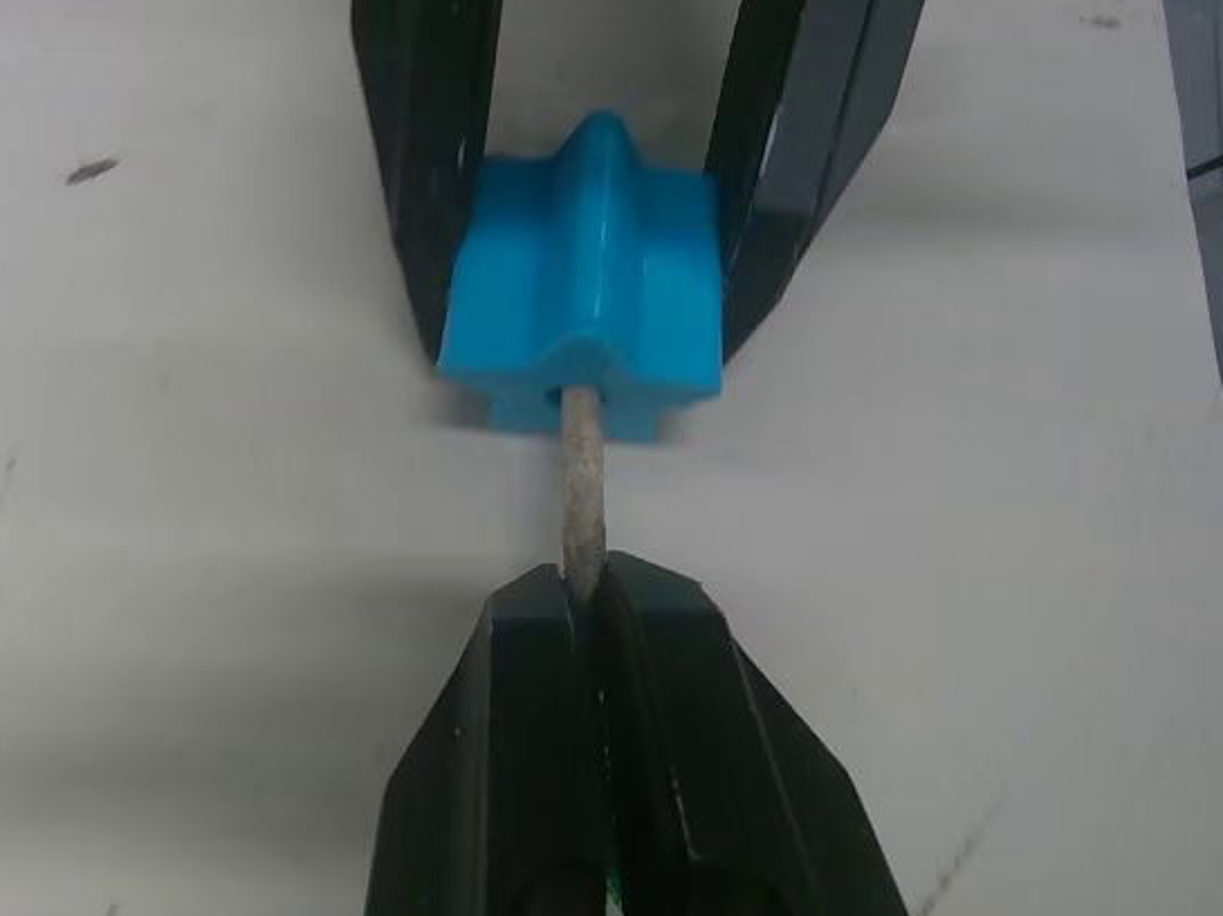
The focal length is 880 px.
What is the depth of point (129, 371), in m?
0.13
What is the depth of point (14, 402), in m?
0.13
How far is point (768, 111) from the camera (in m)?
0.10
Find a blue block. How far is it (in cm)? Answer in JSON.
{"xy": [586, 284], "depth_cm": 9.7}
